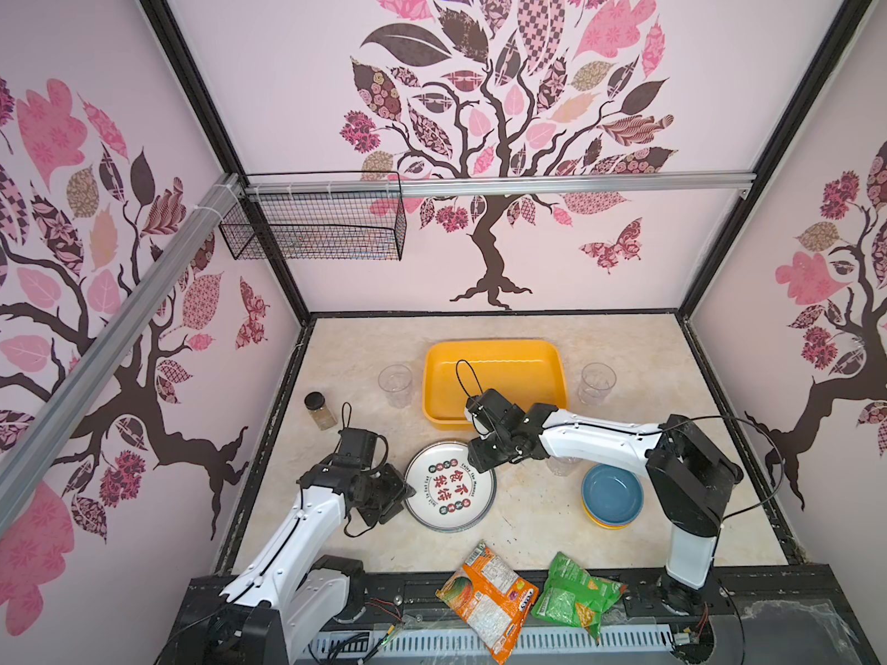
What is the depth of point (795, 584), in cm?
78.2
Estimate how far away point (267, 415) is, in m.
1.08
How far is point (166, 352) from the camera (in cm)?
73.2
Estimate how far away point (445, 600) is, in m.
0.75
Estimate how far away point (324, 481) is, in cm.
59.5
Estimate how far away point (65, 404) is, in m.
0.53
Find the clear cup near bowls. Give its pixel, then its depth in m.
(562, 466), 0.889 m
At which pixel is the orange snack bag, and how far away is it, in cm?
(491, 597), 73.6 cm
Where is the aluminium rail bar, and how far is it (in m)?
(219, 201), 0.829 m
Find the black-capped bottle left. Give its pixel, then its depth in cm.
(322, 417), 93.7 cm
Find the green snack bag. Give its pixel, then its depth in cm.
(571, 596), 71.0 cm
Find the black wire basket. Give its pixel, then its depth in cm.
(350, 227), 81.2 cm
